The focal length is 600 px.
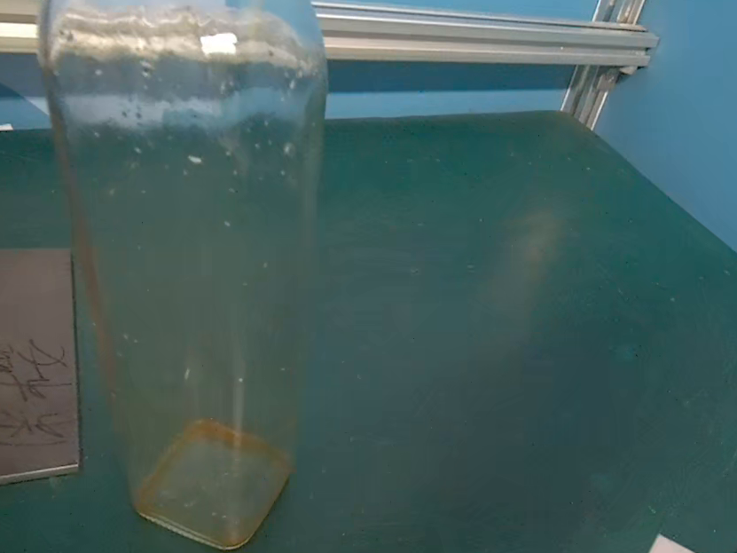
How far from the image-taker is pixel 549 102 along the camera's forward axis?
2.187ft

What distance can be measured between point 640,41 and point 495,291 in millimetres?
362

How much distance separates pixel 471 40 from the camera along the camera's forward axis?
1.772ft

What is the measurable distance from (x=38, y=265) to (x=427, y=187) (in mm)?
260

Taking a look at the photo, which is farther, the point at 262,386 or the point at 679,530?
the point at 679,530

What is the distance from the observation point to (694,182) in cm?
59.2

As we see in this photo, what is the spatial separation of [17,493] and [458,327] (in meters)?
0.230

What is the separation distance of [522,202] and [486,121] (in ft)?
0.408

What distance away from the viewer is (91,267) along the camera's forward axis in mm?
184

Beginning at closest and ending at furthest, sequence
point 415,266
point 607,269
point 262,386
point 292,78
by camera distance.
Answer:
point 292,78 → point 262,386 → point 415,266 → point 607,269

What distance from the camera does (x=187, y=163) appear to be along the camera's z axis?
154 millimetres

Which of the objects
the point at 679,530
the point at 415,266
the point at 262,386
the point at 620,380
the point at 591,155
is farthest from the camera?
the point at 591,155

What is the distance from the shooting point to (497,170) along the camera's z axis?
1.731 ft

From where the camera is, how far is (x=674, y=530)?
0.934 ft

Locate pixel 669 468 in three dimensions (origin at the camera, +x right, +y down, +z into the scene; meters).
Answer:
(0.177, 0.105, 0.314)

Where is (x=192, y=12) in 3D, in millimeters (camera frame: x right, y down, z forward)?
(-34, -49, 142)

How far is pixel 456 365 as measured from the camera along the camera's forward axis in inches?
13.71

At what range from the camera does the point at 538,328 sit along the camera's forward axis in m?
0.386

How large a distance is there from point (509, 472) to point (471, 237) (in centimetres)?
19.2

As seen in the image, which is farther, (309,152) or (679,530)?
(679,530)

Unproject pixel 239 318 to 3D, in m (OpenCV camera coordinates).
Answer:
(-0.035, 0.013, 0.183)

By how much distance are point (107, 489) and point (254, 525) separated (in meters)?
0.064

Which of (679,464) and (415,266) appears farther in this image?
(415,266)
